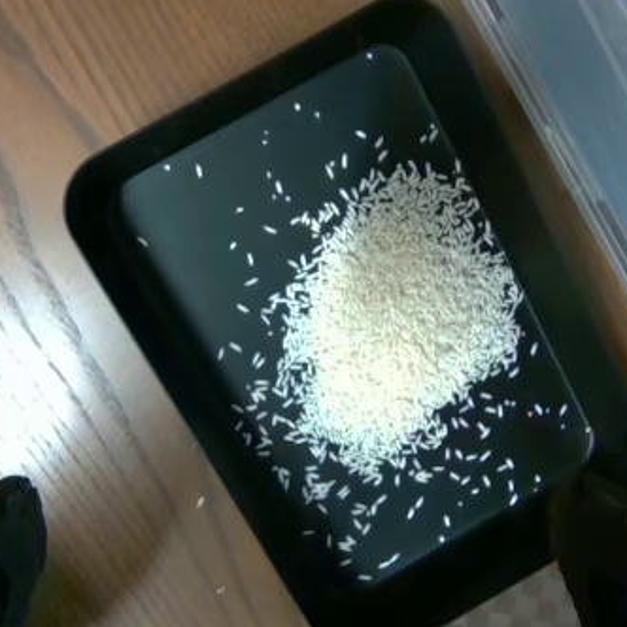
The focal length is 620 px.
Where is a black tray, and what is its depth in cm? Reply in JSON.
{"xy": [378, 74], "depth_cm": 30.0}
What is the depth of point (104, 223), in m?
0.293
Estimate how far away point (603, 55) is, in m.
0.243
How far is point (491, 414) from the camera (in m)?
0.325
